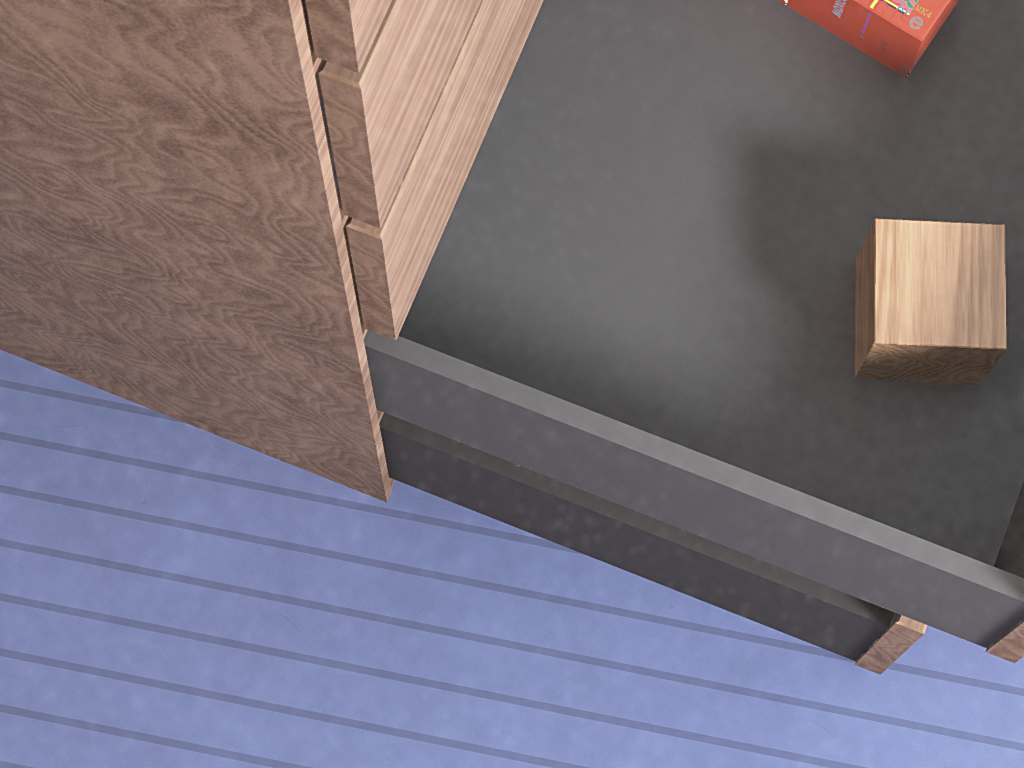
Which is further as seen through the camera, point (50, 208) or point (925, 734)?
point (925, 734)

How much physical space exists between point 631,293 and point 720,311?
3.7 cm

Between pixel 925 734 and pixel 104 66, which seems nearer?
pixel 104 66

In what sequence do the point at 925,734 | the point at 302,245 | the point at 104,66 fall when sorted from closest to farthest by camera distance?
the point at 104,66 < the point at 302,245 < the point at 925,734

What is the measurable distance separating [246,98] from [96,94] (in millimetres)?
67

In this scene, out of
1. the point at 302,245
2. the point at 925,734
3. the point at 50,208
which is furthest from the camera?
the point at 925,734

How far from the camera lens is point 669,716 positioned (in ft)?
3.356

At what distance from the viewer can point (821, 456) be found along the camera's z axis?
0.926 metres

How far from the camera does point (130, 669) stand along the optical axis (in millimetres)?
1027

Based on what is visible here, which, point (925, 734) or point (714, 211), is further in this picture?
point (925, 734)

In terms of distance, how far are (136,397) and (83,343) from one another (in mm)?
69

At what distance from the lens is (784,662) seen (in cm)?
103.0

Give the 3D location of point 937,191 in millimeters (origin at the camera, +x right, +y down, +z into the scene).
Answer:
(176, -80, 957)

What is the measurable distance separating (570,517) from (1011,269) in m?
0.210

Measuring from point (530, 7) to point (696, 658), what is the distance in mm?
336

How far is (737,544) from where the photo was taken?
2.979ft

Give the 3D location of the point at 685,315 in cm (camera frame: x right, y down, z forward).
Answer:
(7.1, -2.8, 94.1)

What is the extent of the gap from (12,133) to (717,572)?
0.375 metres

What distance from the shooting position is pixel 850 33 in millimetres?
965

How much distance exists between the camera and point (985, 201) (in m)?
0.956

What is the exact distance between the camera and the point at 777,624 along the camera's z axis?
1017mm

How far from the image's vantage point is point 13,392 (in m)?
1.061

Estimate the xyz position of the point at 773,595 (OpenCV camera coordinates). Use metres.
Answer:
(0.109, 0.088, 0.967)
